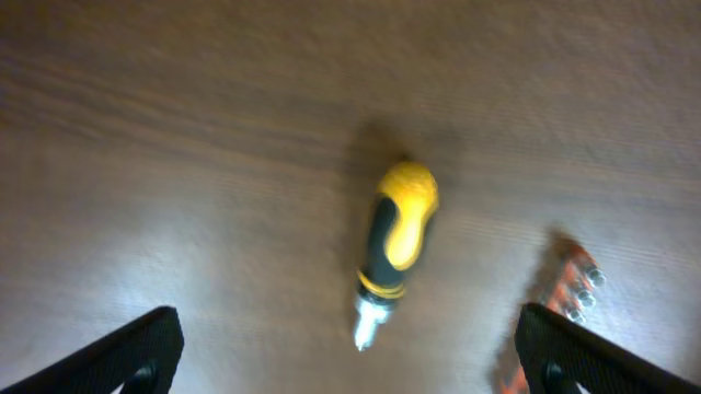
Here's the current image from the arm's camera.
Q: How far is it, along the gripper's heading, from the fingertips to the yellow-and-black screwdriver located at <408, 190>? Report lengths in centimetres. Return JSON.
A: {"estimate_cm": 7.7}
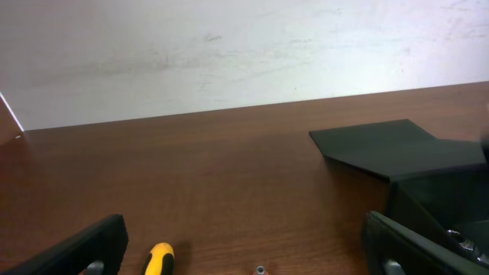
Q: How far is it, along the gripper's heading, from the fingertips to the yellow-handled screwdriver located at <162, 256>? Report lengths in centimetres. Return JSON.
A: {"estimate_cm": 9.7}
